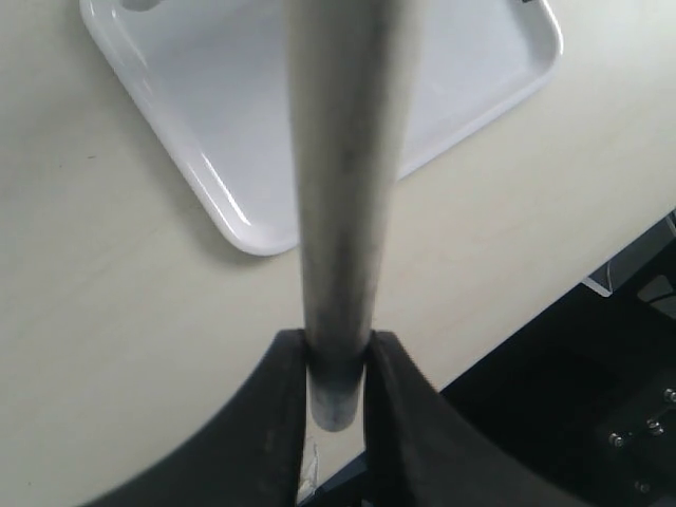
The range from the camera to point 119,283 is 31 centimeters.
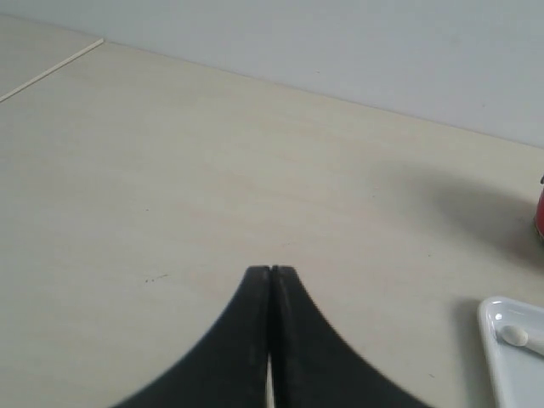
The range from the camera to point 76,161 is 42 centimeters.
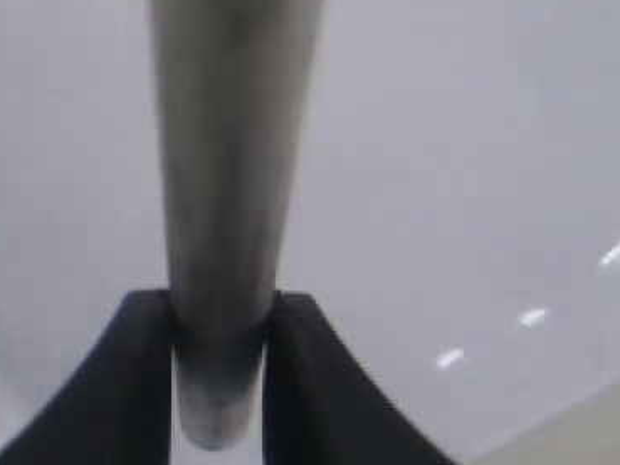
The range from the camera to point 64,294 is 19 centimeters.
